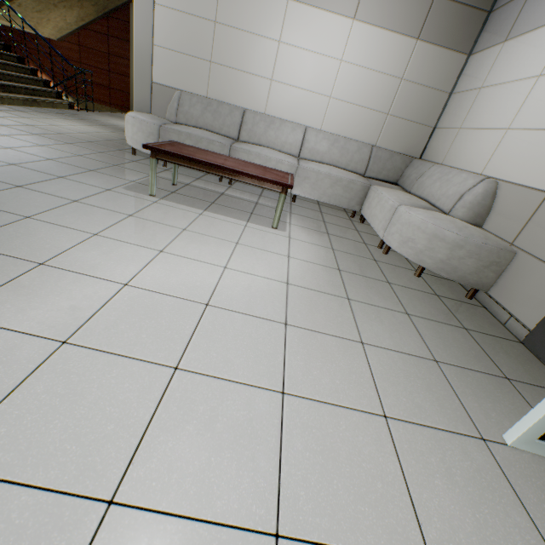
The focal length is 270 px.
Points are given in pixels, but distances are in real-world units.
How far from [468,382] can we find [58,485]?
2.01 m

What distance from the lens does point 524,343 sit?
7.36 feet

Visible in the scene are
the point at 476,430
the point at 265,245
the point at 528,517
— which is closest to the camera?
the point at 528,517

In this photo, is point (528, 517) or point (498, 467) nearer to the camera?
point (528, 517)

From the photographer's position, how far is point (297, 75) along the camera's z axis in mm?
4363

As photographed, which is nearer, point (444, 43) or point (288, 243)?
point (288, 243)

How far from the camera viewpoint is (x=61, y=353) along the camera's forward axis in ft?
3.79

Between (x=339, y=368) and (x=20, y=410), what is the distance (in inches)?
53.1

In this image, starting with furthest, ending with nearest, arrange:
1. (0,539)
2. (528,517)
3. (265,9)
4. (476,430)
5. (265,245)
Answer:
1. (265,9)
2. (265,245)
3. (476,430)
4. (528,517)
5. (0,539)

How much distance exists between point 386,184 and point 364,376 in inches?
151

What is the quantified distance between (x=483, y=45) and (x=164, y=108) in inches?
194

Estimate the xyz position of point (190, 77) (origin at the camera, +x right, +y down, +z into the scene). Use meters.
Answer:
(-1.35, -3.21, 4.48)

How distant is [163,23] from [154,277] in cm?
462

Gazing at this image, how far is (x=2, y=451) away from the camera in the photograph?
831mm

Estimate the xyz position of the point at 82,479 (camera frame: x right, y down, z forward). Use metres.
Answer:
(-0.57, 0.62, 0.82)

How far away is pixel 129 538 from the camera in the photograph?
29.1 inches

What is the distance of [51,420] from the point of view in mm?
935

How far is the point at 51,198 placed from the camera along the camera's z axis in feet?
7.84

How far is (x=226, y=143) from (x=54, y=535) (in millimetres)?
4312

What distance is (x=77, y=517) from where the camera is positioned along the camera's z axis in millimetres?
750

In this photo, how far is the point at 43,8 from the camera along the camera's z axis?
24.8 feet

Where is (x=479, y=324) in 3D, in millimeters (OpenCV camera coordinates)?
(1786, 451, 2348)

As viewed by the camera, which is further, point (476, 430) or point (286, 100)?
point (286, 100)
